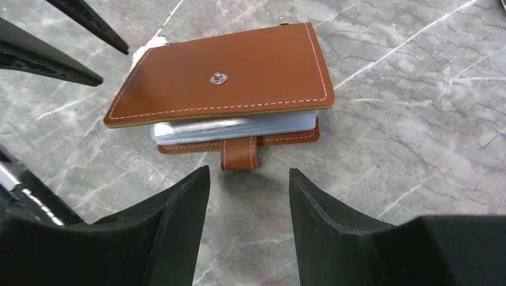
Edge to edge, how wide is the strap seen at (237, 147)?
It's about 2.1 cm across.
Which has the larger depth value, the brown leather card holder seen at (248, 72) or the strap seen at (237, 147)?
My answer is the strap.
distance from the brown leather card holder seen at (248, 72) to the strap seen at (237, 147)?
They're about 4.5 cm apart.
